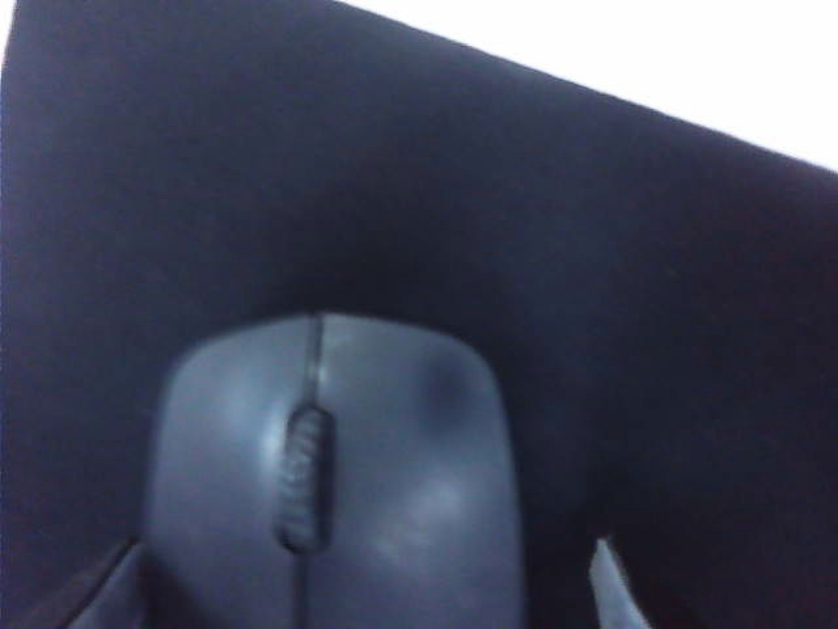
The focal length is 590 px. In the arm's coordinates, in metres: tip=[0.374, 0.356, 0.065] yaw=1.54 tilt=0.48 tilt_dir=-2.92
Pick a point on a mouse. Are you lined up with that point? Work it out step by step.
Mouse: at (334, 472)
Where the gripper would land: (370, 544)
Offset right in the image ≈ -0.004 m
Offset up in the image ≈ 0.014 m
Image right, in the arm's axes = (cos(yaw), sin(yaw)) = (cos(1.54), sin(1.54)) = (0.031, 1.000)
Image up, in the arm's axes = (-sin(yaw), cos(yaw)) = (-1.000, 0.031)
Move = offset right * image right + offset up * image up = -0.004 * (0.031, 1.000) + 0.014 * (-1.000, 0.031) = (-0.014, -0.004) m
Goal = tip + move = (0.374, 0.356) + (-0.014, -0.004) = (0.360, 0.352) m
Distance to move = sqrt((-0.014)^2 + (-0.004)^2) = 0.015 m
Lined up (within 0.02 m)? 0.015 < 0.02, so yes
